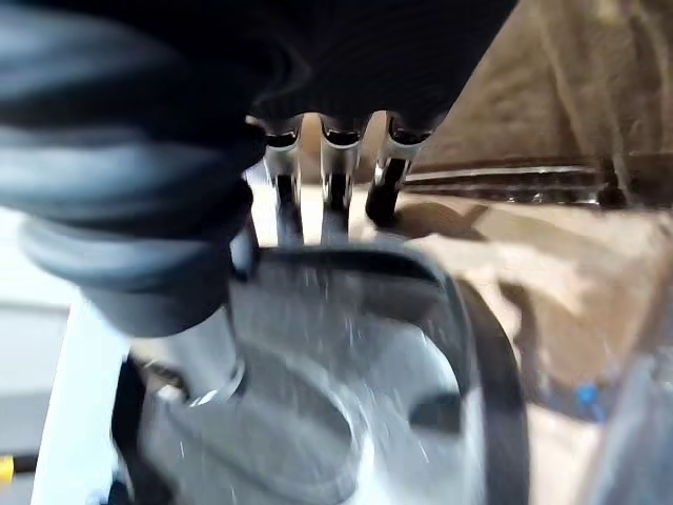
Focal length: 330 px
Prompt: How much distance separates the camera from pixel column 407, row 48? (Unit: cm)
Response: 6.9 cm.

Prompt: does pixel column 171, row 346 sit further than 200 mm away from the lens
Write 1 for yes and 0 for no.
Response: 0

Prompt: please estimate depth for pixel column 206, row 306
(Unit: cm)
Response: 9.1 cm.

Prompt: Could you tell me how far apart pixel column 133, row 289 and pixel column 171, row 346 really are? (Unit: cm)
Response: 2.9 cm.

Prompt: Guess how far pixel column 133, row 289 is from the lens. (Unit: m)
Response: 0.071 m.

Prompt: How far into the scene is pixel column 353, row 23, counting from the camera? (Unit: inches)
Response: 2.4 in.

